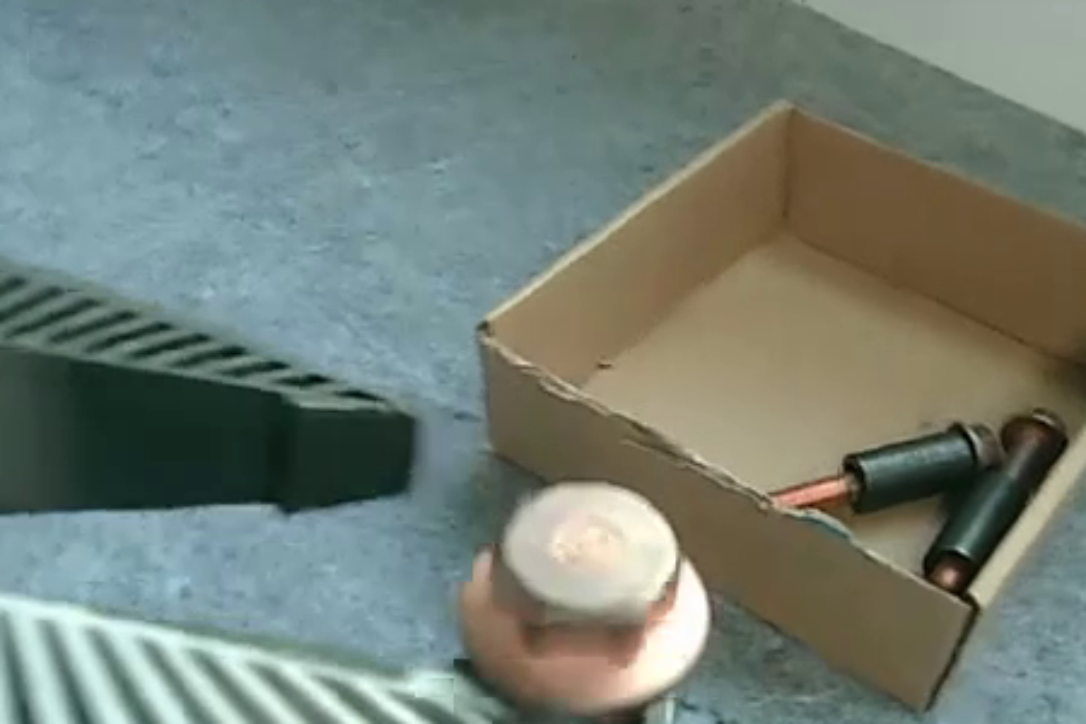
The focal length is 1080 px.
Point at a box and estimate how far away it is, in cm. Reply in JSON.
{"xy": [814, 298], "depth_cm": 39.4}
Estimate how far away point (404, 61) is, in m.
0.525
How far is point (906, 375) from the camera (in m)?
0.368
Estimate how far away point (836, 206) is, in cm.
37.8
